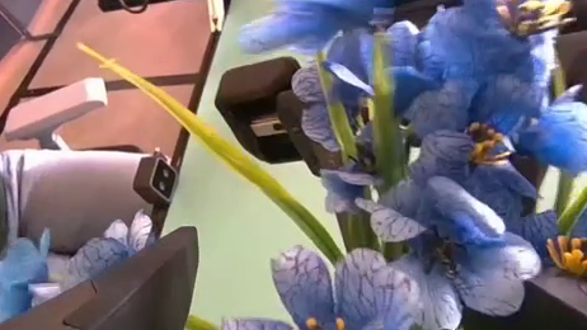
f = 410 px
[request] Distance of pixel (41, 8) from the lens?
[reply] 2.61 m.
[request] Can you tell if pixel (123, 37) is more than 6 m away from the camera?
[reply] No.
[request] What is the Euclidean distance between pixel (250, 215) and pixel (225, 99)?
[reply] 0.30 m.
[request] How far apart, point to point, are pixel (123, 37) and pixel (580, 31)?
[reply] 2.48 m.
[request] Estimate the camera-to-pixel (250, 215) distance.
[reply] 0.48 m.
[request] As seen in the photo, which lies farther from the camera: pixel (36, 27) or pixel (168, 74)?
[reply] Pixel (36, 27).
